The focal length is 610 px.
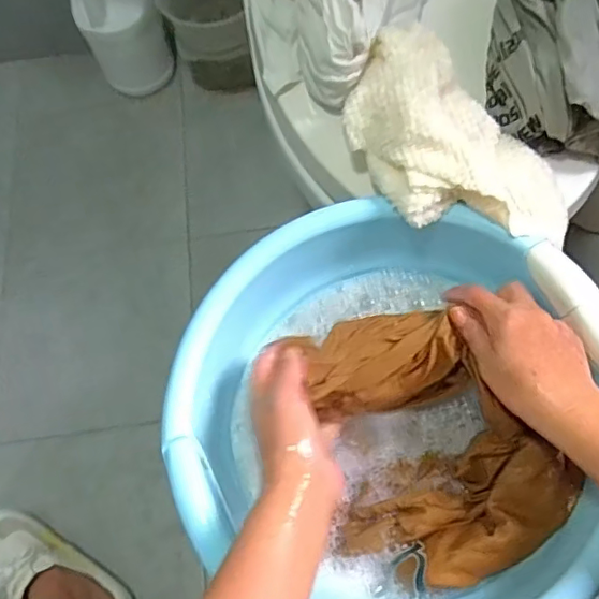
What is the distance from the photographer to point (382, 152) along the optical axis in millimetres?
490

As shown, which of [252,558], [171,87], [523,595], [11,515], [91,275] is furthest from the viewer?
[171,87]

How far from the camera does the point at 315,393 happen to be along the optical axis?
458 millimetres

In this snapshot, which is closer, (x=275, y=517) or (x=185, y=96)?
(x=275, y=517)

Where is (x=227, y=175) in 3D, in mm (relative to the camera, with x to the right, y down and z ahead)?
(-121, -212, 1057)

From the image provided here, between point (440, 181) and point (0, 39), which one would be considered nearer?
point (440, 181)

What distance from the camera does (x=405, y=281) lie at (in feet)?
1.832

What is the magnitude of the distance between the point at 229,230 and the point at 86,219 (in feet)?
0.823

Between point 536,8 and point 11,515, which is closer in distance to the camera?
point 536,8

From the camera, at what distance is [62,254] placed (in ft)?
3.428

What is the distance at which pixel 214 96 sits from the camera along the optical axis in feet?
3.655

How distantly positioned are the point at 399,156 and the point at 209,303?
0.620 ft

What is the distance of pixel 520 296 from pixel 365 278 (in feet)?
0.512

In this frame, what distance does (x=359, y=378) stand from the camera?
0.471m

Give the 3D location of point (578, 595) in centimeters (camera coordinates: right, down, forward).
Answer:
(18.1, 19.2, 37.8)

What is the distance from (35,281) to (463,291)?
0.779 m

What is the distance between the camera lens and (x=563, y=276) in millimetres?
459

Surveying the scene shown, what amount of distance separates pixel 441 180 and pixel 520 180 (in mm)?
76

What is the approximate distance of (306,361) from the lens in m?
0.460

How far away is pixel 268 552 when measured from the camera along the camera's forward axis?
0.358 meters

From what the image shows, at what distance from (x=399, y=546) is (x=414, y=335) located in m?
0.165

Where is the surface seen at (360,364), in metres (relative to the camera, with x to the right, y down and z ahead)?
(0.048, 0.051, 0.469)

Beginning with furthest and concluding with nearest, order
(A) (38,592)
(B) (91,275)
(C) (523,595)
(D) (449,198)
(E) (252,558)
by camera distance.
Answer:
(B) (91,275) → (A) (38,592) → (D) (449,198) → (C) (523,595) → (E) (252,558)
